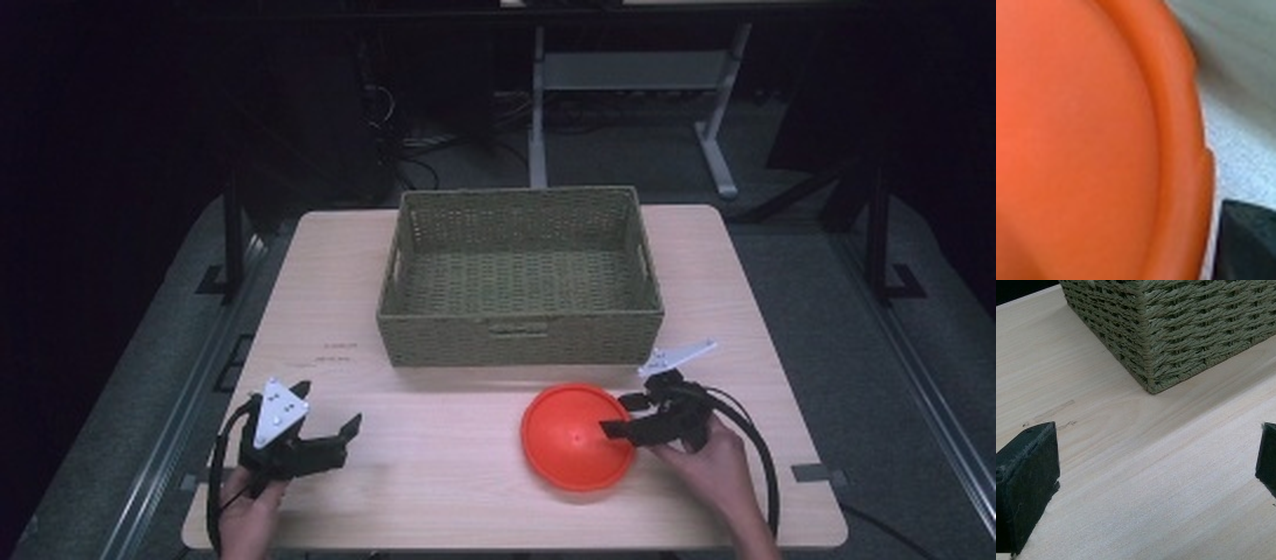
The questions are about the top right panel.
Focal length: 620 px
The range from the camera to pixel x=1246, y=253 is 0.088 m.
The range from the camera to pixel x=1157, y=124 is 0.100 m.
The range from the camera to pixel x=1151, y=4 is 0.108 m.
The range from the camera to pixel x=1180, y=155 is 0.093 m.
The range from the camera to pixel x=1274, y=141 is 0.135 m.
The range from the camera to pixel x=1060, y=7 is 0.124 m.
